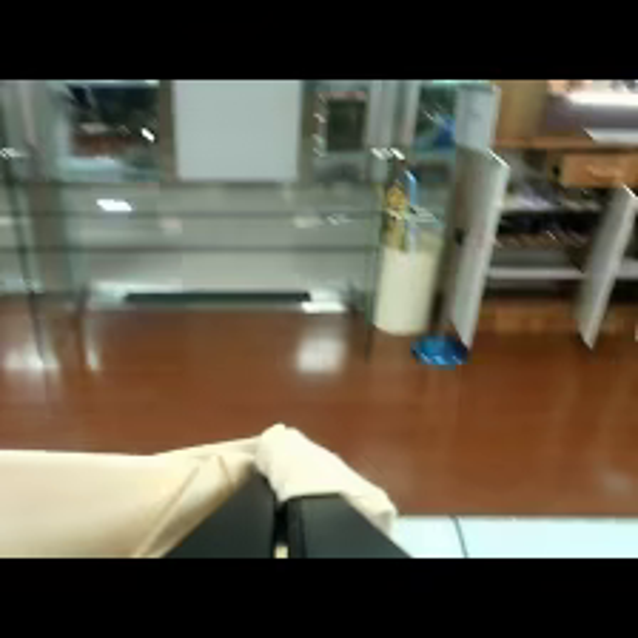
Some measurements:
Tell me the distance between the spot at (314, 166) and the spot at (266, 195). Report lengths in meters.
around 0.14 meters
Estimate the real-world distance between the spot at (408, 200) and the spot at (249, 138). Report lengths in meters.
around 0.42 meters
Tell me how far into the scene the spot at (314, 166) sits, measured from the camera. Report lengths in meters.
around 1.65 meters
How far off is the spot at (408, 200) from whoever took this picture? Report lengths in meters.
around 1.54 meters
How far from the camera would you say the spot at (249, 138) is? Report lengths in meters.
around 1.61 meters
